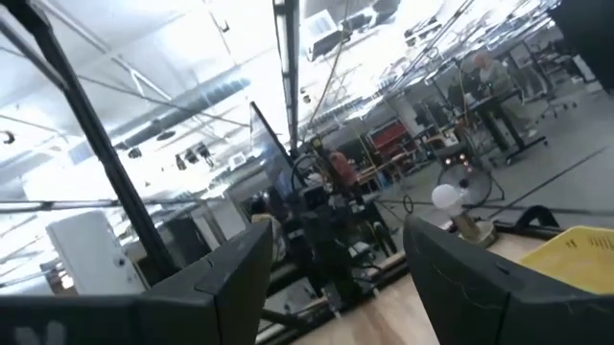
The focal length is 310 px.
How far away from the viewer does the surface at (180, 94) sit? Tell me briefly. Depth: 13.0 feet.
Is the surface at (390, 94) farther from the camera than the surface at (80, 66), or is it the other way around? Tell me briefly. The surface at (390, 94), by depth.
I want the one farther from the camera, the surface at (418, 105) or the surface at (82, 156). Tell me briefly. The surface at (418, 105) is further away.
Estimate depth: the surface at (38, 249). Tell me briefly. It's roughly 13.5 feet from the lens.
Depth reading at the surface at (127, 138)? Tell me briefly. I'd estimate 13.2 feet.
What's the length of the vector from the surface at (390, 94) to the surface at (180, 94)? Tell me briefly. 10.1 feet or so.
